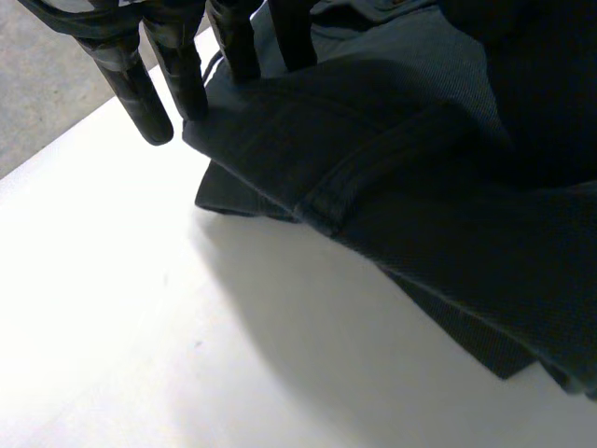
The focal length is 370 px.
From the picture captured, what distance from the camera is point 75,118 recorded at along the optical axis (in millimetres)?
572

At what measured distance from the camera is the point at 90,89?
1.859 feet

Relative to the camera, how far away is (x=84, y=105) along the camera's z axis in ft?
1.87

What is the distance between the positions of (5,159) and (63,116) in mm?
105

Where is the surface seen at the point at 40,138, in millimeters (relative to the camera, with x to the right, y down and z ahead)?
(-398, -136, 558)

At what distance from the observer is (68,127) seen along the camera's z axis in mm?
572

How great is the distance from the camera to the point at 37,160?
54.5 centimetres

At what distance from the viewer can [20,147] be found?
549 millimetres

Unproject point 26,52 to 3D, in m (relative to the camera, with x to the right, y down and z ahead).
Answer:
(-0.384, -0.246, 0.511)

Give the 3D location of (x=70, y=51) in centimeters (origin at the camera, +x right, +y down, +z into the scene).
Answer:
(-33.8, -25.9, 53.6)

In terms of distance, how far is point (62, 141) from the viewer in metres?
0.56

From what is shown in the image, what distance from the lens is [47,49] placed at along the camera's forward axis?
52.1 cm

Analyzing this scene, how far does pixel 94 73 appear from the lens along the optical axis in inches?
22.13
